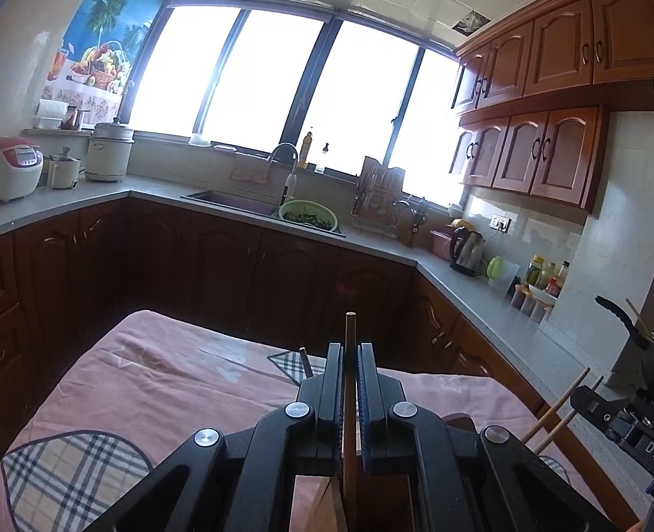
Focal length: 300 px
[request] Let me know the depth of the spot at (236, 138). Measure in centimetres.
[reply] roughly 183 cm
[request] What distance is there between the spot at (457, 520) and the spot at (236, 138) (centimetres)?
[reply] roughly 212 cm
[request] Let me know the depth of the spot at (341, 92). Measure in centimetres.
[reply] roughly 177 cm
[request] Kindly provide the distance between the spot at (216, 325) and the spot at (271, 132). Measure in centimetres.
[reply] roughly 129 cm
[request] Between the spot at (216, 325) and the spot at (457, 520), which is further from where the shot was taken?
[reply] the spot at (216, 325)
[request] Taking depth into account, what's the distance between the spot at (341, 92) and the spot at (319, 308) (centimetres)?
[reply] roughly 145 cm
